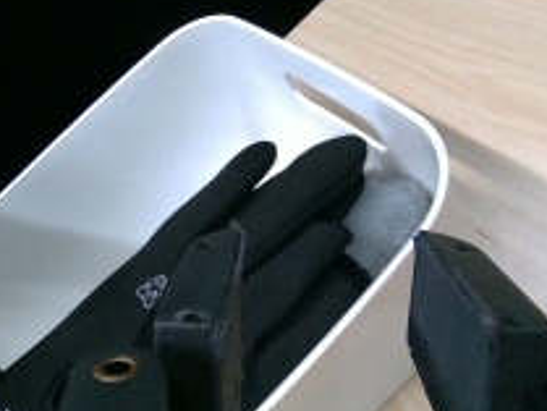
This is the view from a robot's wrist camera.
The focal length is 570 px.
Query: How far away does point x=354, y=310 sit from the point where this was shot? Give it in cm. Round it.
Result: 17 cm.
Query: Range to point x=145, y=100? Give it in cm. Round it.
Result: 31 cm.
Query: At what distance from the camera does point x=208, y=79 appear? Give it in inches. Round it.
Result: 13 in.
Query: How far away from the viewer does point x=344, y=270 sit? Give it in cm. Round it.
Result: 20 cm.
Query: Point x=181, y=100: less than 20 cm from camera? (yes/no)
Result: No.
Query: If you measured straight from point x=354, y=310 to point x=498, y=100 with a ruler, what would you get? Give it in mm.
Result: 190 mm.
